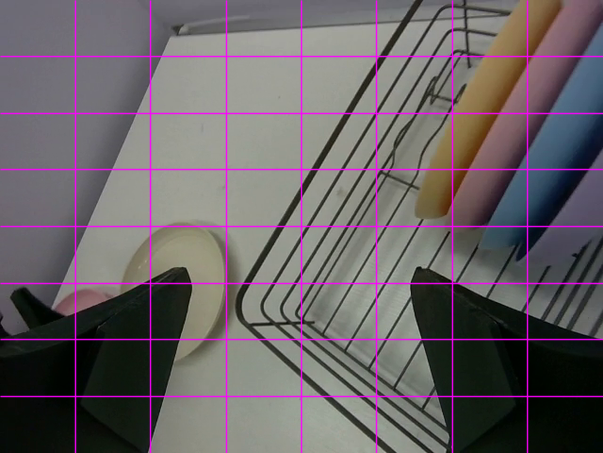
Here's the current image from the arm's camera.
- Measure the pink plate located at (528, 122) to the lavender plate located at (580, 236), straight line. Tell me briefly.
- It comes to 3.0 inches.
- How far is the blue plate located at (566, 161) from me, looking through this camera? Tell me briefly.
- The blue plate located at (566, 161) sits about 8.0 inches away.
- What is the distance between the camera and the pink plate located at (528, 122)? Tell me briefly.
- I'd estimate 8.3 inches.
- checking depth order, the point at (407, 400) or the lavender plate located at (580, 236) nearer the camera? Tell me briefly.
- That's the lavender plate located at (580, 236).
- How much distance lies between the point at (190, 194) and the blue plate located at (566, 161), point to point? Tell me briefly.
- About 19.6 inches apart.
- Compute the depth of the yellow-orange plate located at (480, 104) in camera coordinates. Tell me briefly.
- The camera is 8.9 inches from the yellow-orange plate located at (480, 104).
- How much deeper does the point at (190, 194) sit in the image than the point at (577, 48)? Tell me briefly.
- Around 15.2 inches, I think.
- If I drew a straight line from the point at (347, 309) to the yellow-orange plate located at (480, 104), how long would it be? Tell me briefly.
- The distance is about 10.3 inches.
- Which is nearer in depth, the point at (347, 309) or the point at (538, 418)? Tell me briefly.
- Should be the point at (538, 418).
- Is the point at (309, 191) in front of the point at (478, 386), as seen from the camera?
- no
